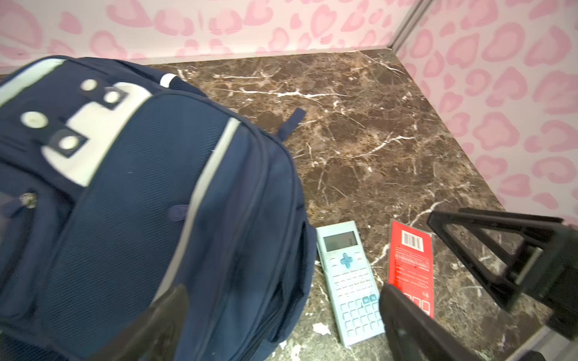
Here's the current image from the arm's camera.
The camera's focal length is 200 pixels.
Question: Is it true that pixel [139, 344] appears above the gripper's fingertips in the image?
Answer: no

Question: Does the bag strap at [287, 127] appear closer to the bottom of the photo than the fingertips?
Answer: no

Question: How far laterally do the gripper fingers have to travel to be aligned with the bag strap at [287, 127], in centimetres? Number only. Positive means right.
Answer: 1.9

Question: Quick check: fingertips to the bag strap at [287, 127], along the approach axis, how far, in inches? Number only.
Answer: 14.7

